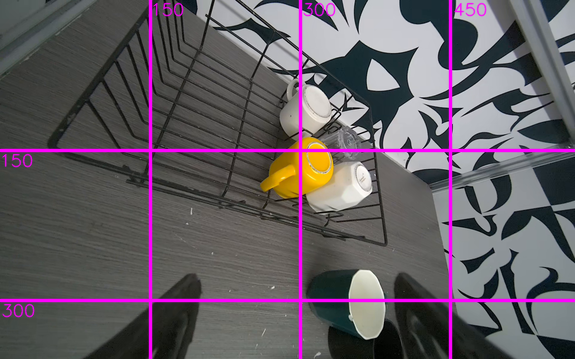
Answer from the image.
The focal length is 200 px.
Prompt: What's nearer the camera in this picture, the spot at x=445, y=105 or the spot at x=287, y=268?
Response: the spot at x=287, y=268

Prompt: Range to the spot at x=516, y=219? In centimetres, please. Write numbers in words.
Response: sixty-nine centimetres

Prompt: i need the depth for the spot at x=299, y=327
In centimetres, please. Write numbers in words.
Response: thirty-three centimetres

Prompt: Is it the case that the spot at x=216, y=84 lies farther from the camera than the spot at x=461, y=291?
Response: no

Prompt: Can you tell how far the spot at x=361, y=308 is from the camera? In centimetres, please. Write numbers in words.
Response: thirty-two centimetres

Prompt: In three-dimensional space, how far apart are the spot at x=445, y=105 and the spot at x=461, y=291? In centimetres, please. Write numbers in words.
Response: sixty-three centimetres

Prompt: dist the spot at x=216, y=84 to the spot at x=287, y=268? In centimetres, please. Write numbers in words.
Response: thirty-six centimetres

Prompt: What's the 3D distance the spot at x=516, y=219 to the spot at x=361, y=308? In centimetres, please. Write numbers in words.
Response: seventy-five centimetres

